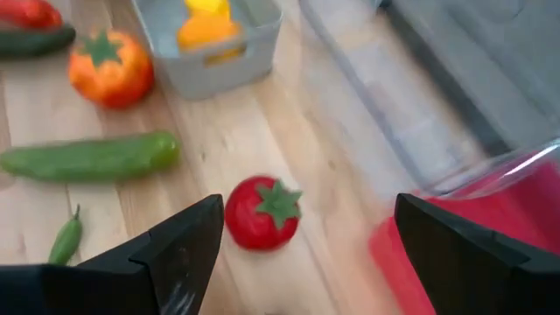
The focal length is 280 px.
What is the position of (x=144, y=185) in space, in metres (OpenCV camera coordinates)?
(-0.143, 0.028, 0.294)

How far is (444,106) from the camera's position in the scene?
0.36m

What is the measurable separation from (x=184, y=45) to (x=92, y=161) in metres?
0.15

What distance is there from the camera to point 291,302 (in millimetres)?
262

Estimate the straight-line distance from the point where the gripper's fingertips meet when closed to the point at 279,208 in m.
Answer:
0.13

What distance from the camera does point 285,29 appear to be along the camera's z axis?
0.39m

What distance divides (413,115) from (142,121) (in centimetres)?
32.2

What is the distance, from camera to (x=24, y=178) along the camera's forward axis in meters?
0.29

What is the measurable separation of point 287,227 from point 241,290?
0.275ft

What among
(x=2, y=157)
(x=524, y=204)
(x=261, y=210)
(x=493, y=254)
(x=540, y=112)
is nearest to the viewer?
(x=493, y=254)

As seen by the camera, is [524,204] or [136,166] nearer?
[136,166]

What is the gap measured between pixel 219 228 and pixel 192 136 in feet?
0.78

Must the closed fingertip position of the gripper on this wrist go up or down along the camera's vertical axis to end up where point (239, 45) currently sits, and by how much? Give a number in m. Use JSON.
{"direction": "up", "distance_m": 0.134}

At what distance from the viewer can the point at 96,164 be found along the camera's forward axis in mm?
262

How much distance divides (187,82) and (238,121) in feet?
0.23

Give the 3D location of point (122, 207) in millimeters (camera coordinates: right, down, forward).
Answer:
(-160, 50, 283)

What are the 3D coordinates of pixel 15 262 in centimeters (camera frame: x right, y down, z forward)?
(-24.3, 9.5, 25.7)

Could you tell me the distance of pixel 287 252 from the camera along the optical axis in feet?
0.92

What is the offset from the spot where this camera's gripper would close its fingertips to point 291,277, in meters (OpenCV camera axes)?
(-0.002, 0.095, 0.162)

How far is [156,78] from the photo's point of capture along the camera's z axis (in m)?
0.35

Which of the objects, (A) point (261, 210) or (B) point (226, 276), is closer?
(A) point (261, 210)

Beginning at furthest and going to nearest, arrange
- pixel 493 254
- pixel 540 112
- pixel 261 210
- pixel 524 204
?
pixel 540 112, pixel 524 204, pixel 261 210, pixel 493 254

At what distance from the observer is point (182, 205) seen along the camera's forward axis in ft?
0.95

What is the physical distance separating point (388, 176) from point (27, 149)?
365mm

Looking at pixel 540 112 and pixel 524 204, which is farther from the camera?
pixel 540 112

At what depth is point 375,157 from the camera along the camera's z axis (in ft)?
1.07

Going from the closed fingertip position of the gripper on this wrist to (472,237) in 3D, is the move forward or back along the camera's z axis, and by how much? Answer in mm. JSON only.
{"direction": "back", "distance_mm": 39}
